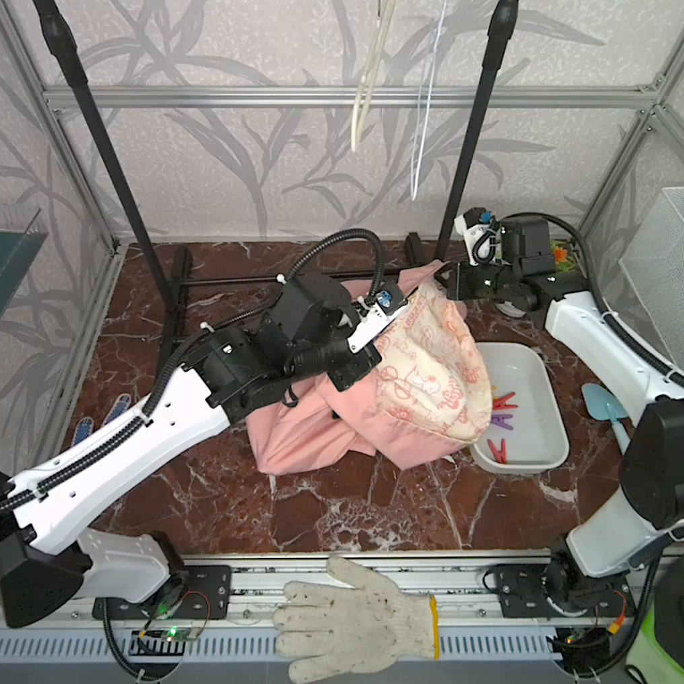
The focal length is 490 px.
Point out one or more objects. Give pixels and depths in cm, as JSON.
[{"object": "red clothespin", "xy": [498, 454], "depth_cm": 87.9}]
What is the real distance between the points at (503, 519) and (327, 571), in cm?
30.4
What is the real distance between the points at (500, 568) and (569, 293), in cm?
45.4
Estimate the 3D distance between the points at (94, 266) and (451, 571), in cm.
101.7
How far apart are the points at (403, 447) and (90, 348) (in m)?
0.71
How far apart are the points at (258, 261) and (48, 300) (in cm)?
45.5
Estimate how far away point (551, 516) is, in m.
0.83
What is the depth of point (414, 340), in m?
0.79
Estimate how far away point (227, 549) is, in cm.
79.2
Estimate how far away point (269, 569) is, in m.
0.78
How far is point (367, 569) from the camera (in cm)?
77.1
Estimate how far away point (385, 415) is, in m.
0.70
